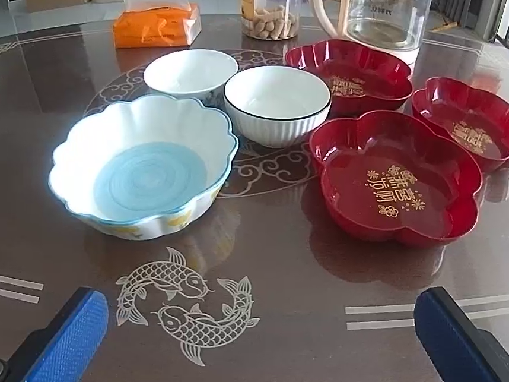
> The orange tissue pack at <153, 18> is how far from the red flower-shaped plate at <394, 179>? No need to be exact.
around 48 cm
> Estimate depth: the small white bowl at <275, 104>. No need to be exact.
around 41 cm
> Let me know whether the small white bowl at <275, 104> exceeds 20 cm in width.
no
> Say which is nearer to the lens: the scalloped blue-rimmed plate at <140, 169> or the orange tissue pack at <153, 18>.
the scalloped blue-rimmed plate
